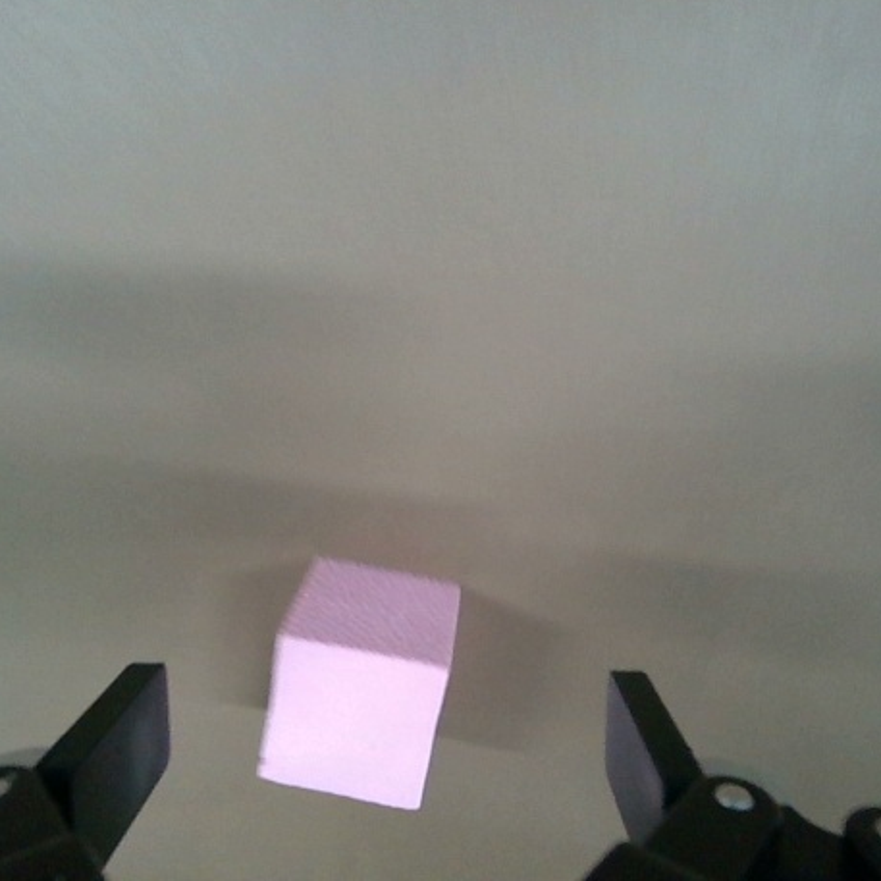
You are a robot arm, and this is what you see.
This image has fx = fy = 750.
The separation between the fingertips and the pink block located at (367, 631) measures 9.3cm.
